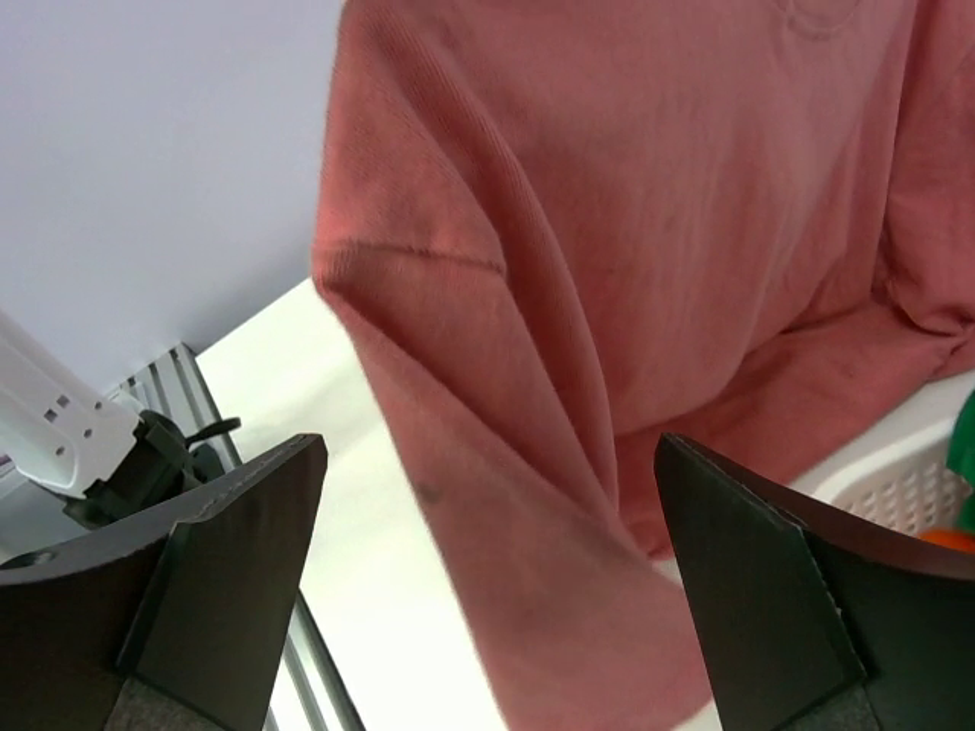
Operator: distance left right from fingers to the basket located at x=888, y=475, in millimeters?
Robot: For the basket located at x=888, y=475: 198 millimeters right.
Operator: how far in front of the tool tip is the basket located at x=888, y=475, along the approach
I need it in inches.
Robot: 2.7 inches or so.
